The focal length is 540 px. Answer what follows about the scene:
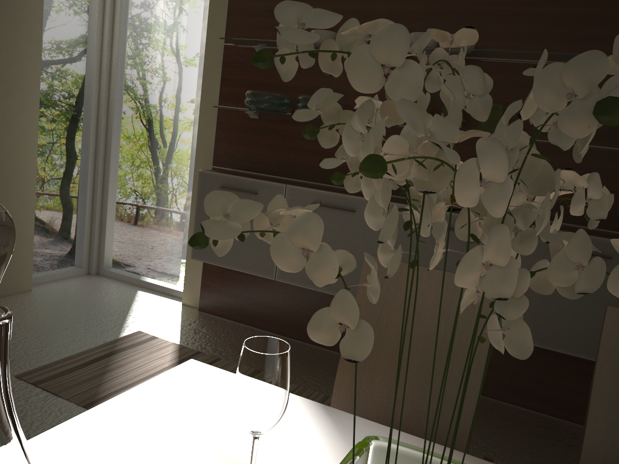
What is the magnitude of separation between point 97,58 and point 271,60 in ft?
13.9

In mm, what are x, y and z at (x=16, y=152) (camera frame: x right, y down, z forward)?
(-1924, -522, 3522)

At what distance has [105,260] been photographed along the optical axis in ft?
14.4

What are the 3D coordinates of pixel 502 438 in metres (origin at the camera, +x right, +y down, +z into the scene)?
(0.93, 1.00, 2.60)

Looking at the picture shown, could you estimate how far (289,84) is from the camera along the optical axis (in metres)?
3.36

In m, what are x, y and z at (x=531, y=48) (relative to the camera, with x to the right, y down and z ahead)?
(1.14, -0.95, 2.76)

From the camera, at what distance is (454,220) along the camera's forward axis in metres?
2.68

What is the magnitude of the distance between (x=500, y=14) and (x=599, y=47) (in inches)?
20.2

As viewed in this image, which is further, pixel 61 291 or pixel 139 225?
pixel 139 225

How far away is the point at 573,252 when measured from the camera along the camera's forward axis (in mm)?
321

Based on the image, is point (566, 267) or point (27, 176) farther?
point (27, 176)

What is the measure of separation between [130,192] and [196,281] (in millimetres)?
954

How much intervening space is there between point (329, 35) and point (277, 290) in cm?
162

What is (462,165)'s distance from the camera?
293 millimetres

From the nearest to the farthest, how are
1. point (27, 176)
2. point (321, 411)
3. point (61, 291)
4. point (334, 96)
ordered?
point (334, 96) < point (321, 411) < point (27, 176) < point (61, 291)

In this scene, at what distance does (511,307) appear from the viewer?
35 centimetres

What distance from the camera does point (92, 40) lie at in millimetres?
4039

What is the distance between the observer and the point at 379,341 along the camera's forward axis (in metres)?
1.38

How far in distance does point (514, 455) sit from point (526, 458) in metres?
0.05

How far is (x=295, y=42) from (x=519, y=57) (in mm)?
2687

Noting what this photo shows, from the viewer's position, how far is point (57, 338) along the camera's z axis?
3.09m

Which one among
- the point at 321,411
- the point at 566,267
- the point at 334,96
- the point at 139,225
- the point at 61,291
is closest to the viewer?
the point at 566,267

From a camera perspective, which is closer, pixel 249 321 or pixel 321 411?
pixel 321 411
